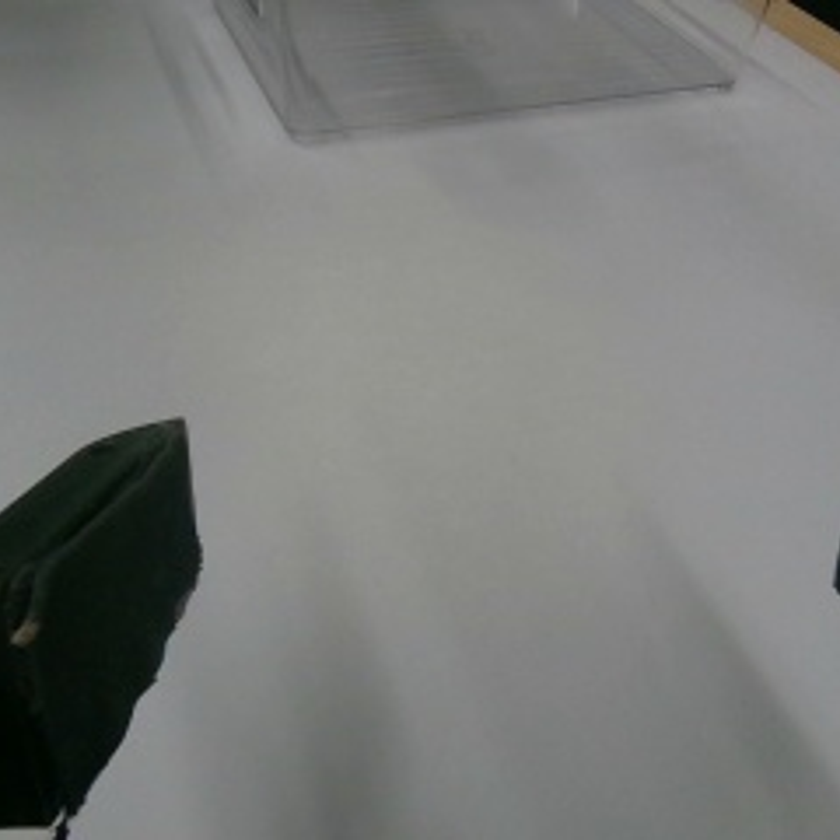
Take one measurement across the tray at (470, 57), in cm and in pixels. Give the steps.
Actual size ≈ 25.4 cm
Edges: (253, 71), (726, 71)
Apparent size = 726 - 253 = 473 px
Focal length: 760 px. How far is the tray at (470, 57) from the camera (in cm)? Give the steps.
Distance = focal length × actual size / apparent size = 760 × 25.4 / 473 = 40.8 cm
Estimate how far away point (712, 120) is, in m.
0.379
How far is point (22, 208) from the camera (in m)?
0.287
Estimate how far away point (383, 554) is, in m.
0.204
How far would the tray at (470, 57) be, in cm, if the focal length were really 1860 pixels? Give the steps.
Distance = focal length × actual size / apparent size = 1860 × 25.4 / 473 = 99.9 cm
